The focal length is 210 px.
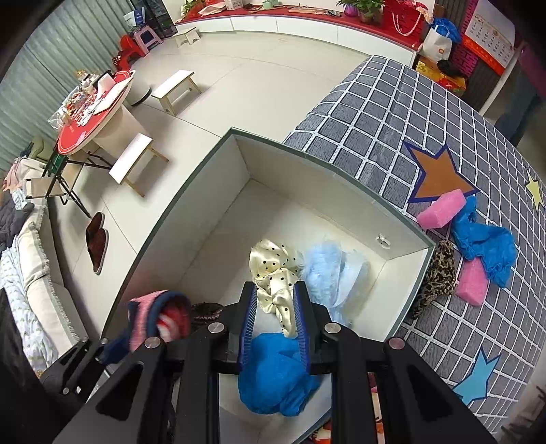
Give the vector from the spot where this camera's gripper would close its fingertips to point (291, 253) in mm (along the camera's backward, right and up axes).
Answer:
(-71, 14, 18)

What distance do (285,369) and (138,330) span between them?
0.121m

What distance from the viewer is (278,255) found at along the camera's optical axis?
0.188 meters

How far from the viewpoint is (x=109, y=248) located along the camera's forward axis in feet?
3.036

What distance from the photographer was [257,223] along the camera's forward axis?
248 millimetres

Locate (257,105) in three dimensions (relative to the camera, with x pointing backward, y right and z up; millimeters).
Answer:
(-1015, -103, 712)

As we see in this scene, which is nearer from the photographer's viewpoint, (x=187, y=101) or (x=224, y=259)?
(x=224, y=259)

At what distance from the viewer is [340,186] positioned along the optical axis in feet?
0.545

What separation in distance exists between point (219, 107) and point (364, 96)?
105.3 cm

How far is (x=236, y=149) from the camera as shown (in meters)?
0.196

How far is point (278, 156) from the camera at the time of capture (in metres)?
0.178

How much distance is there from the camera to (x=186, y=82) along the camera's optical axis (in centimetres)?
103.0

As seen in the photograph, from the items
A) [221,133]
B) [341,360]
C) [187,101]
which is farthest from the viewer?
[187,101]

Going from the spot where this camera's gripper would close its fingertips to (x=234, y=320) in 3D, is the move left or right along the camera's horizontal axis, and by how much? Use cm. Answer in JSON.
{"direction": "left", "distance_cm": 1.9}

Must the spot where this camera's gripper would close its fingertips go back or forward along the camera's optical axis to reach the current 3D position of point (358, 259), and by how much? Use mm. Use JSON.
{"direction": "forward", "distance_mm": 65}

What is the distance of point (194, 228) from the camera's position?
21.2 centimetres

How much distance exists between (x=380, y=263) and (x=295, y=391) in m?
0.166

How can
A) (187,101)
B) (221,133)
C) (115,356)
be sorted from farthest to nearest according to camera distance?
(187,101), (221,133), (115,356)

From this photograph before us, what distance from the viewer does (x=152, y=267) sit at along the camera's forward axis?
176mm

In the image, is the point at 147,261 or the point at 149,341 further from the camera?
the point at 147,261

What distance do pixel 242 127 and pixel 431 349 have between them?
1.121 meters

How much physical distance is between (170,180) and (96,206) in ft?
2.212

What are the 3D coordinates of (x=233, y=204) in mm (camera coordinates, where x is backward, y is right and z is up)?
(-258, -52, 36)

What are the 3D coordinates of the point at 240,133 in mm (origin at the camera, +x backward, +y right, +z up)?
(-169, -31, 88)

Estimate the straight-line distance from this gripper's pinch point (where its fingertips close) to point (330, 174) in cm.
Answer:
10.0

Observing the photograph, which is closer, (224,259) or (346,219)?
(346,219)

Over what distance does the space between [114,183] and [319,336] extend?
148.6 cm
